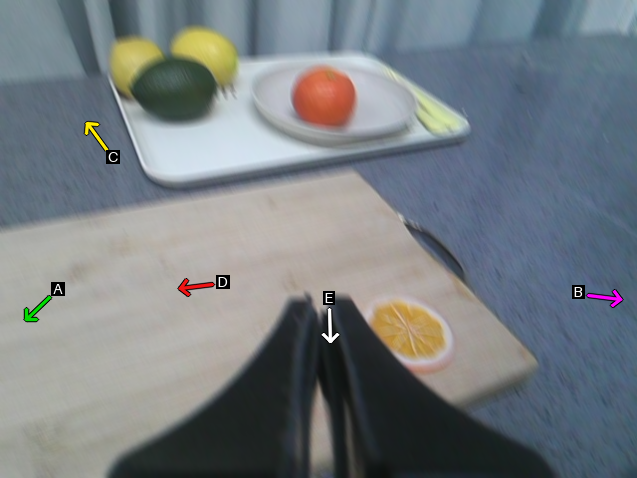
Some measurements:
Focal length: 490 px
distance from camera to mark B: 38 centimetres
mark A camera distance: 29 centimetres
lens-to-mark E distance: 11 centimetres
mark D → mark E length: 24 centimetres
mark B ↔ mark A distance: 42 centimetres
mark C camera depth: 52 centimetres
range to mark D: 33 centimetres
